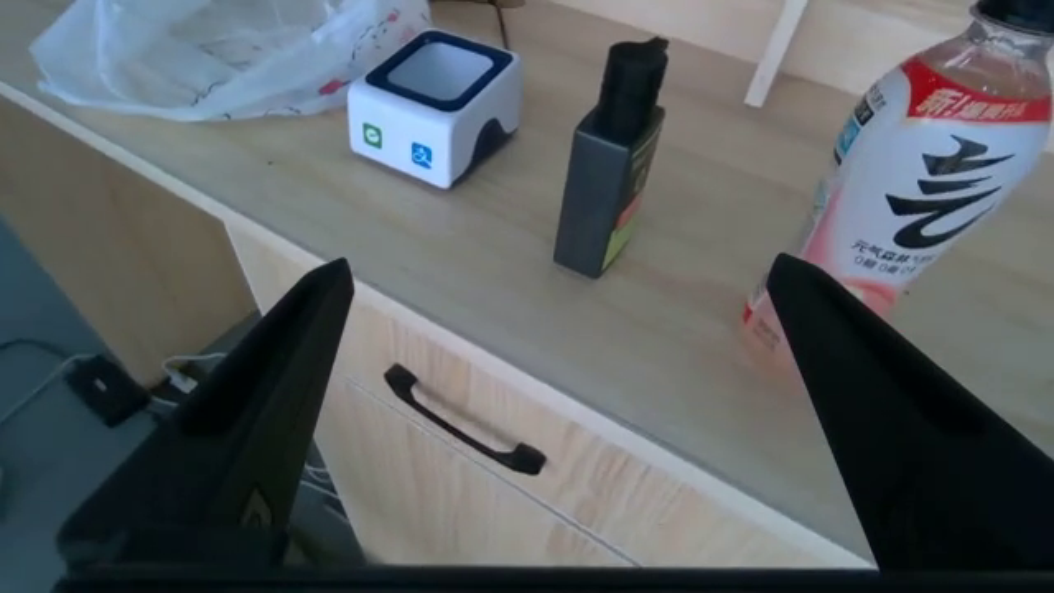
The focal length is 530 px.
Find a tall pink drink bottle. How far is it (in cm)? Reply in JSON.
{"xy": [923, 182], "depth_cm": 20.4}
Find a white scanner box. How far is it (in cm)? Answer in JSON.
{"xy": [432, 107], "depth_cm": 37.7}
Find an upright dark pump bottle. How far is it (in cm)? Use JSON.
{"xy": [613, 165], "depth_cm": 28.7}
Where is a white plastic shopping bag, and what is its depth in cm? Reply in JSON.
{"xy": [214, 58], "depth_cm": 50.6}
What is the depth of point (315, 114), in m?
0.466
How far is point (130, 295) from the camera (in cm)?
118.0
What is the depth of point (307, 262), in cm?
36.4
